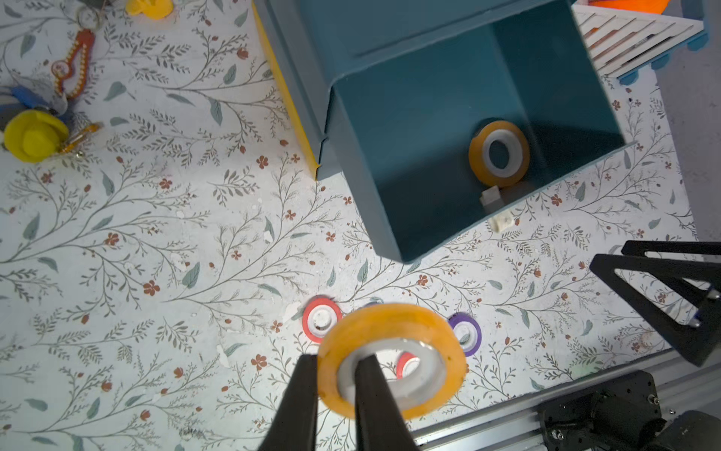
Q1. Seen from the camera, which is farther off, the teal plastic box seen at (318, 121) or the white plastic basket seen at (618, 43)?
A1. white plastic basket

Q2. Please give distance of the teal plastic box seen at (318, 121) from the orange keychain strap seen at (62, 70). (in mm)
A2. 378

